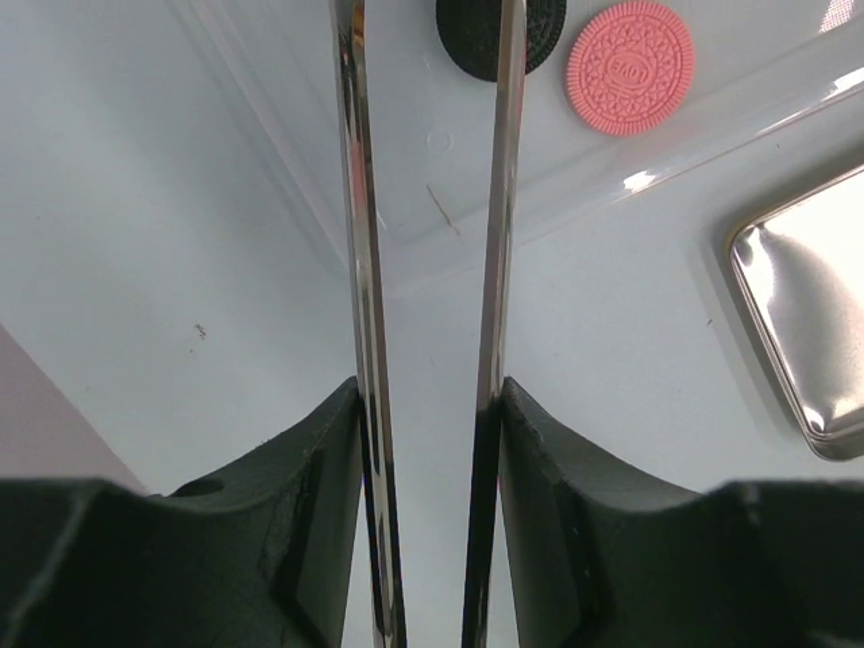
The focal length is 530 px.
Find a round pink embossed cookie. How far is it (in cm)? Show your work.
Position in the image: (631, 60)
Opposite edges: (577, 40), (684, 94)
Size in the image = √((684 - 577)² + (94 - 40)²) = 120 px
Actual size ≈ 4.3 cm
Distance = focal length × actual size / size in the image = 530 × 4.3 / 120 = 19.0 cm
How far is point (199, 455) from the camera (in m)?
0.30
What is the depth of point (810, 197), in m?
0.20
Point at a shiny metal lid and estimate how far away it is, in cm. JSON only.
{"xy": [799, 255], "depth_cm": 20.8}
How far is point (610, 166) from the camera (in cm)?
20.7
